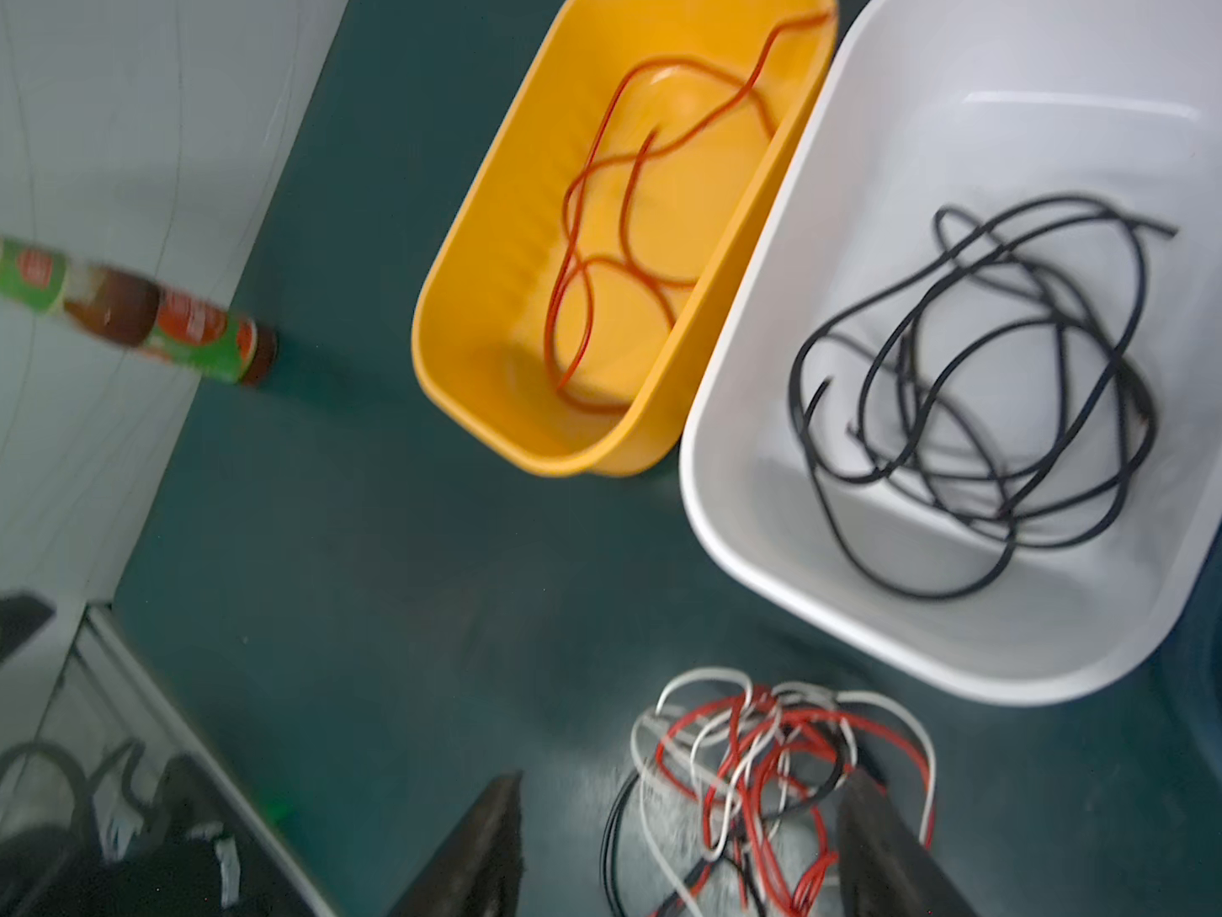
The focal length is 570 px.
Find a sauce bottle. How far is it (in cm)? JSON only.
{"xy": [119, 306], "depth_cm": 39.2}
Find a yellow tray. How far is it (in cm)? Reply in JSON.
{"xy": [703, 197], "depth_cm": 32.1}
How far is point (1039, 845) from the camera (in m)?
0.210
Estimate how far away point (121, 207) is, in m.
0.479
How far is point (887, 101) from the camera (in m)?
0.250
